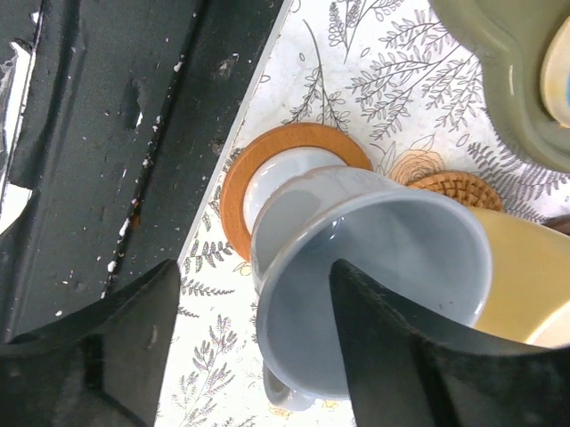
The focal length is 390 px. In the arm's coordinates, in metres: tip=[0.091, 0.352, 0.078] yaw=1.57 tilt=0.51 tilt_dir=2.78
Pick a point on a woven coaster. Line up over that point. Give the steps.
Woven coaster: pixel (461, 186)
Going straight down, the gripper lands at: (231, 202)
Error right in the image ≈ 0.142 m
Error up in the image ≈ 0.000 m
Image right, in the arm's axes = (cos(yaw), sin(yaw)) = (cos(1.57), sin(1.57)) = (0.001, 1.000)
Image up, in the arm's axes = (-sin(yaw), cos(yaw)) = (-1.000, 0.001)
Move = error right × image right + error up × image up = 0.142 × (0.001, 1.000) + 0.000 × (-1.000, 0.001) = (0.000, 0.142) m
Target = tip + move = (0.091, 0.352) + (0.000, 0.142) = (0.091, 0.494) m
Length of the move = √(0.000² + 0.142²) = 0.142 m
Lined up before moving (within 0.02 m)? 0.142 ≥ 0.02, so no
